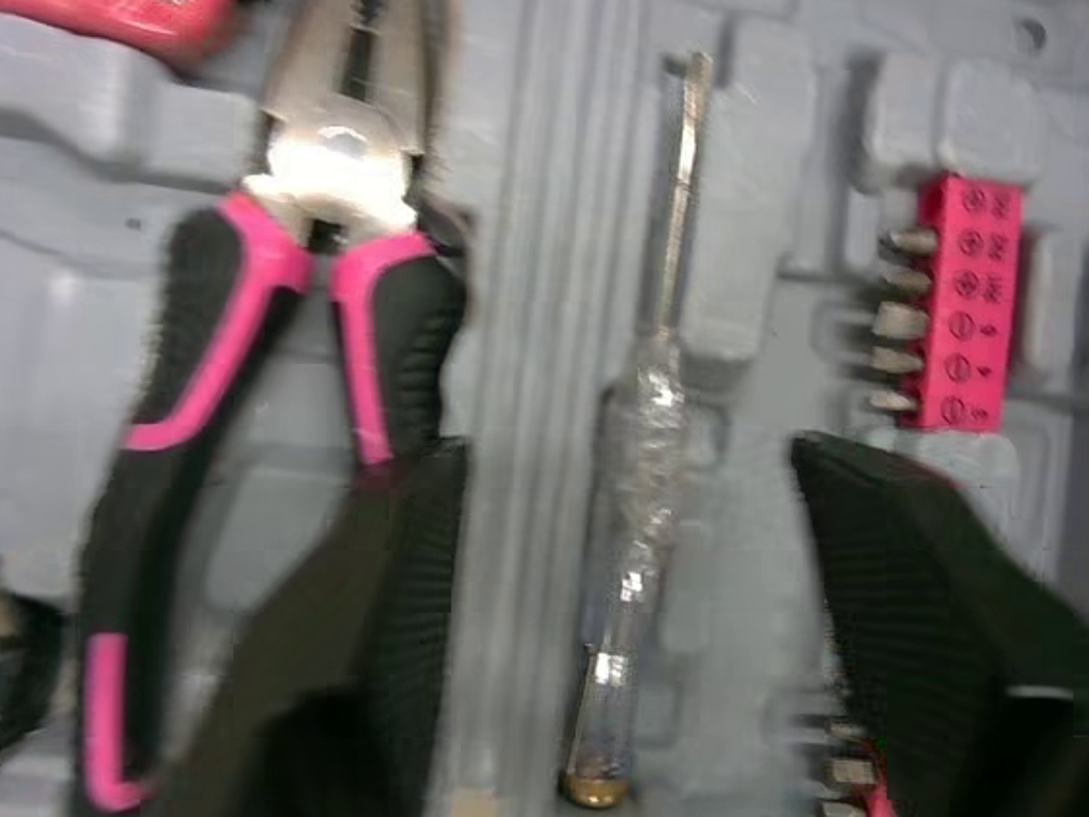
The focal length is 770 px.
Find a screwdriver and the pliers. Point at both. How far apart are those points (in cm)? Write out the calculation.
Screwdriver: pixel (646, 423), depth ~ 13.6 cm
Pliers: pixel (345, 104), depth ~ 12.8 cm
Offset across the image ~ 7.4 cm
Depth offset = 13.6 - 12.8 = 0.8 cm
Distance = sqrt(offset across the image**2 + depth offset**2) = sqrt(7.4**2 + 0.8**2) = 7.4 cm
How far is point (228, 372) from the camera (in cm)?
12.3
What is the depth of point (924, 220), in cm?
14.5
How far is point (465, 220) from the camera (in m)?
0.131
